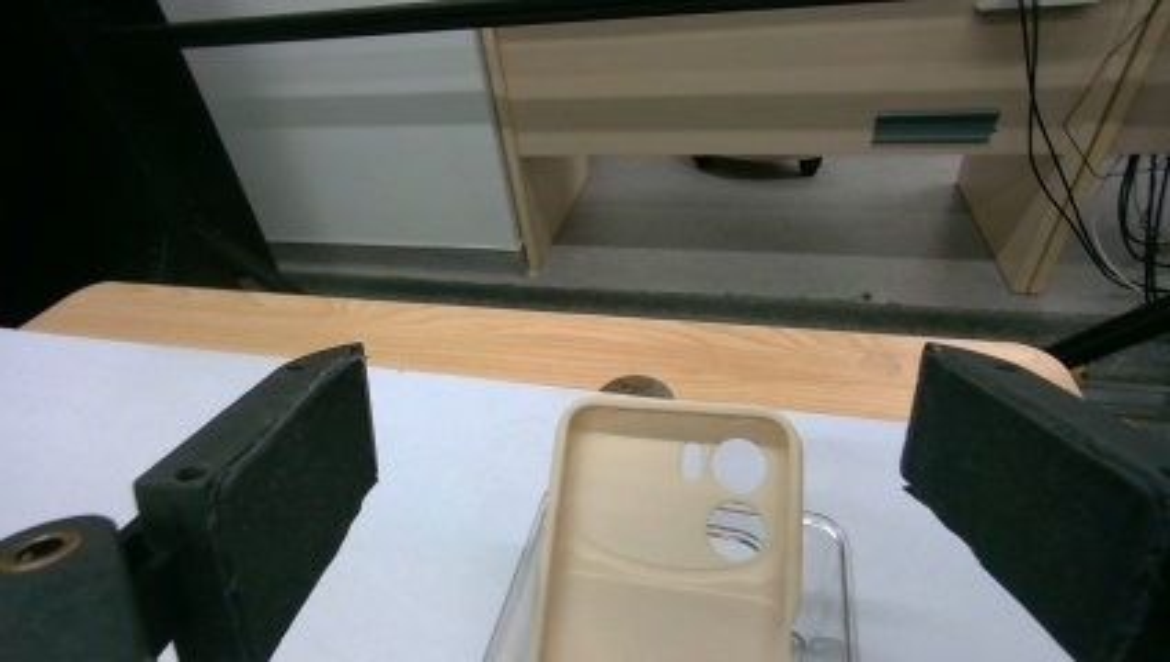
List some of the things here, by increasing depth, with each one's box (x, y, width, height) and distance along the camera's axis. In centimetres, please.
beige phone case: [533, 397, 270, 265], 19.6 cm
clear plastic tray: [483, 502, 375, 160], 23.0 cm
wooden desk: [25, 284, 1051, 135], 37.2 cm
wooden desk: [483, 0, 687, 292], 117.6 cm
black cable: [1018, 0, 146, 298], 121.8 cm

